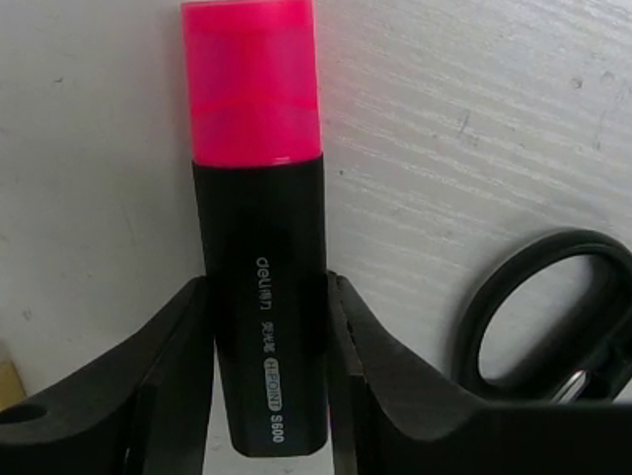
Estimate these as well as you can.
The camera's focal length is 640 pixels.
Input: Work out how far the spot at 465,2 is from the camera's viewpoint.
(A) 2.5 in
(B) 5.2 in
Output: (B)
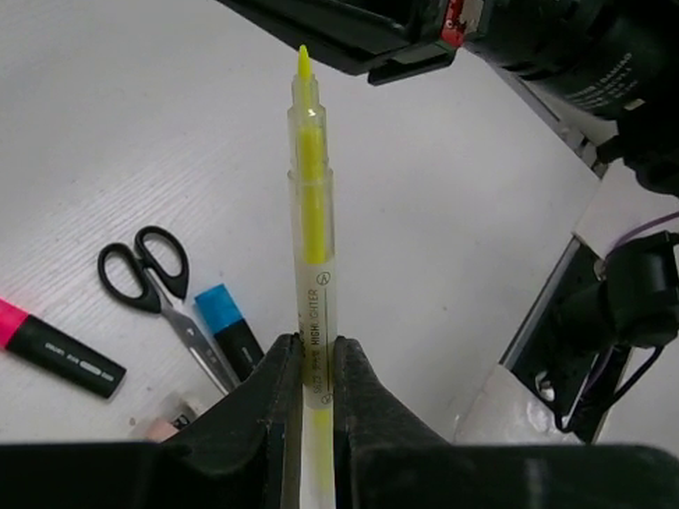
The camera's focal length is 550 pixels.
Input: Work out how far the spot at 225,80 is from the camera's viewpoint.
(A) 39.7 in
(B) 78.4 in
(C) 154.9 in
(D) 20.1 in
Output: (D)
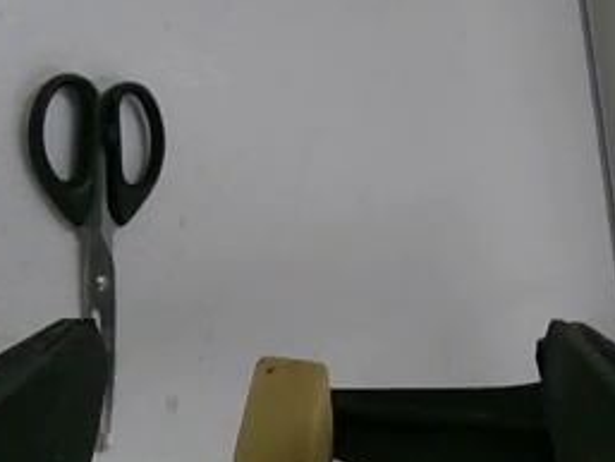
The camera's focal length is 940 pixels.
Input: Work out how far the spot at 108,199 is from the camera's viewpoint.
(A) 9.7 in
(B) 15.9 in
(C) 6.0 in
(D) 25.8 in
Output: (B)
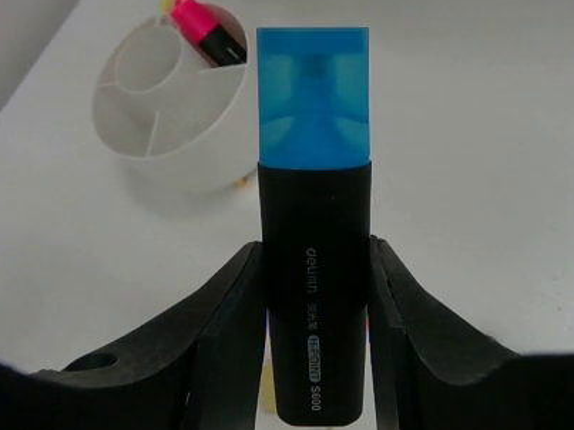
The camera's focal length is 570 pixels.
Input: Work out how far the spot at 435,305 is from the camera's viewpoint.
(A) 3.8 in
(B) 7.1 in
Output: (A)
